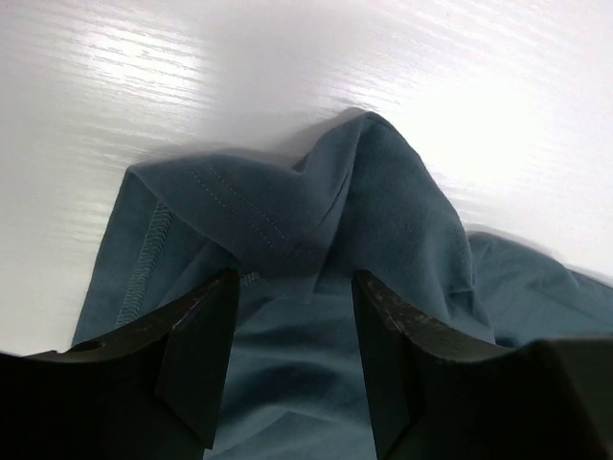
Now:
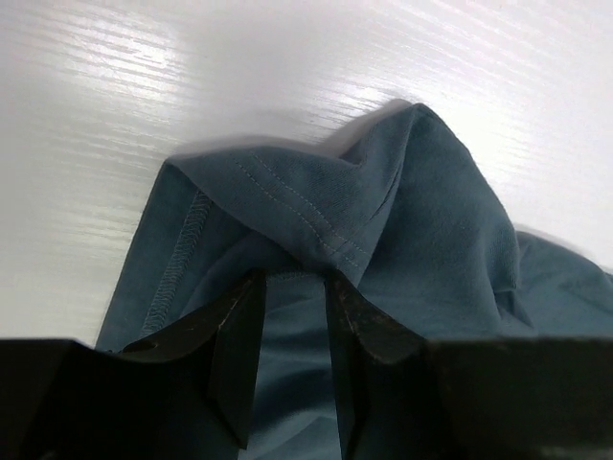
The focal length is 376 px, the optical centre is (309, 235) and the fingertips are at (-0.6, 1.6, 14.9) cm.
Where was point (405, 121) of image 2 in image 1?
[354, 129]
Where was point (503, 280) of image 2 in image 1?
[458, 280]
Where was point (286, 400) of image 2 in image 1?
[255, 394]
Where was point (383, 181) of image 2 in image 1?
[330, 188]
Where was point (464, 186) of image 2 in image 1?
[412, 191]
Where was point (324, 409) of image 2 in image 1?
[289, 404]
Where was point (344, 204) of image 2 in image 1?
[290, 212]
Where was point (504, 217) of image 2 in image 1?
[454, 219]
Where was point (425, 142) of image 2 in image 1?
[376, 149]
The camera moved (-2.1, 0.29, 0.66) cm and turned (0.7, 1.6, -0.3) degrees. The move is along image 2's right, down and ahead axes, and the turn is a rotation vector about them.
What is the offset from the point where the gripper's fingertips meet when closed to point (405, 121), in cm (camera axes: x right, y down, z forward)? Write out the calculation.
In image 1: (354, 129)
Lens distortion: small
Corrected for the turn = (354, 129) rotated by (-0.7, -1.6, 0.3) degrees = (344, 134)
Shift in x = 344 - 405 = -61 px
Pixels from centre = 344 - 309 = 35 px
Depth = (focal length · move right - pixels from centre · move ahead) / shift = (376 · (-2.1) - 35 · 0.66) / (-61) = (-789.6 - 23.1) / (-61) = -812.7 / (-61) = 13.3 cm
Right of the camera = (x - centre x) · depth / focal length = (405 - 309) · 13.3 / 376 = 3.4 cm
Down from the camera = (y - centre y) · depth / focal length = (121 - 235) · 13.3 / 376 = -4.0 cm
From the fingertips = (right, down, depth) - fingertips = (3.4, -4.0, 13.3) - (-0.6, 1.6, 14.9) = (4.0, -5.6, -1.6) cm
Between the fingers? no
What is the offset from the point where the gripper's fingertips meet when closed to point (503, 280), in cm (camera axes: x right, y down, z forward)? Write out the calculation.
In image 1: (458, 280)
Lens distortion: small
Corrected for the turn = (458, 280) rotated by (-0.7, -1.6, 0.3) degrees = (446, 285)
Shift in x = 446 - 503 = -57 px
Pixels from centre = 446 - 309 = 137 px
Depth = (focal length · move right - pixels from centre · move ahead) / shift = (376 · (-2.1) - 137 · 0.66) / (-57) = (-789.6 - 90.42) / (-57) = -880.02 / (-57) = 15.4 cm
Right of the camera = (x - centre x) · depth / focal length = (503 - 309) · 15.4 / 376 = 7.9 cm
Down from the camera = (y - centre y) · depth / focal length = (280 - 235) · 15.4 / 376 = 1.8 cm
From the fingertips = (right, down, depth) - fingertips = (7.9, 1.8, 15.4) - (-0.6, 1.6, 14.9) = (8.5, 0.2, 0.5) cm
Between the fingers? no
